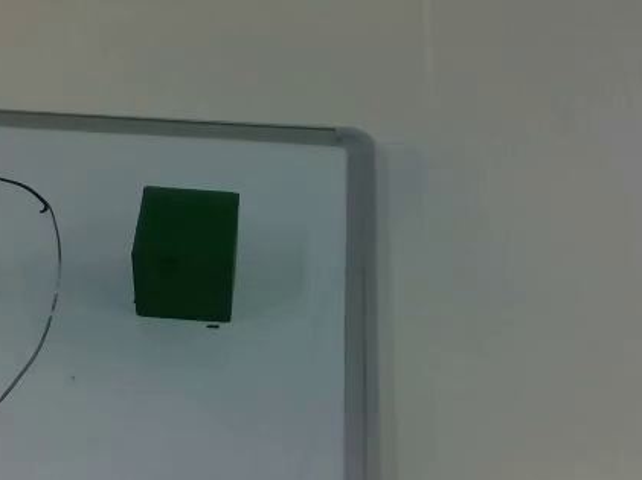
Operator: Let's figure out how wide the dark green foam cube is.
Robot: Approximately 5.0cm.
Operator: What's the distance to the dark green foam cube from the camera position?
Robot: Depth: 45.3cm.
